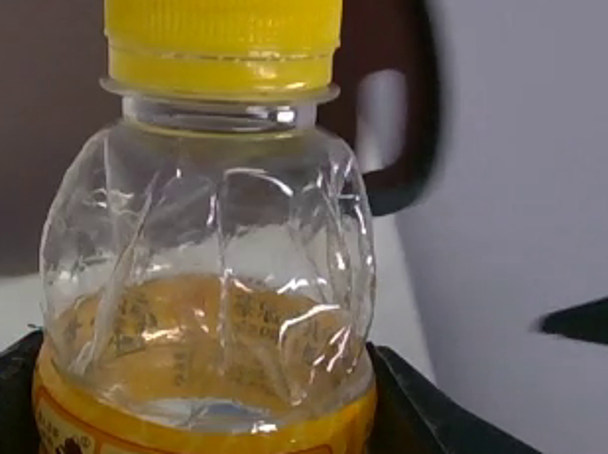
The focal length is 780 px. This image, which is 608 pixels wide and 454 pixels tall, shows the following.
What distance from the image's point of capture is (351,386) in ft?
0.358

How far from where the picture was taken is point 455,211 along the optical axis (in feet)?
2.891

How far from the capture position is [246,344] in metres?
0.101

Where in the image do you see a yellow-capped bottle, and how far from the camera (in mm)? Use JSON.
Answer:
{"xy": [207, 362], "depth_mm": 99}

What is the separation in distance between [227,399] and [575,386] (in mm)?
813

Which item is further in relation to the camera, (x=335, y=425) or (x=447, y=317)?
(x=447, y=317)

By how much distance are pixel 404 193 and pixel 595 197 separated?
1.776 feet

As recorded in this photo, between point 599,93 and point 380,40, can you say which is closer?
point 380,40

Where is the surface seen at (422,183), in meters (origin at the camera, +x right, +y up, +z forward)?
(0.050, 0.018, 0.339)

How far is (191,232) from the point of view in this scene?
101mm

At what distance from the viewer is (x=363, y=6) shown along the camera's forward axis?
1.314 feet

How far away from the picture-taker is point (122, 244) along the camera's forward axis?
4.03 inches

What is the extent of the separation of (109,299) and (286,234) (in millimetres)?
25

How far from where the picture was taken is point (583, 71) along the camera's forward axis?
798 mm

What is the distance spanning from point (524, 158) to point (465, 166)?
6.3 cm

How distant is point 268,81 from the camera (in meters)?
0.100

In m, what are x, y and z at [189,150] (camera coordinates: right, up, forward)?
(-0.015, 0.010, 0.103)

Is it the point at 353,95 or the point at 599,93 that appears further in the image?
the point at 599,93
